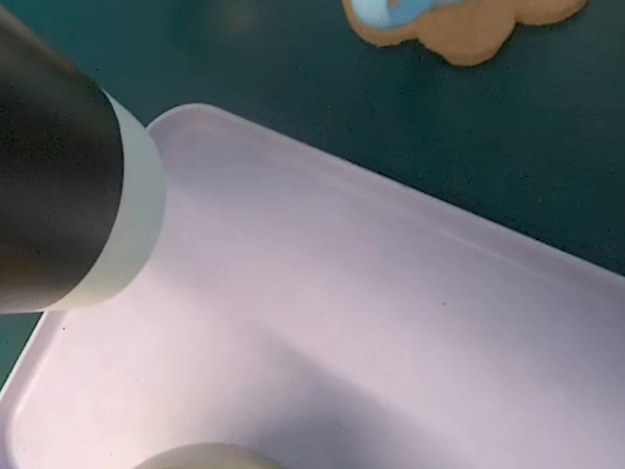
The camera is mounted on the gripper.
**Question:** I want to know how far the lilac tray at (581, 404) is from the camera. Give it in inches. Leave out the unit.
**Answer:** 11.2

**Question:** Depth check: is point (391, 453) in front of point (134, 241) from the camera's point of view?
**Answer:** No.

**Question:** I'm trying to figure out how much farther back point (547, 361) is than point (56, 278). Any idea? Give it in inches. Leave out the unit.
**Answer:** 5.0

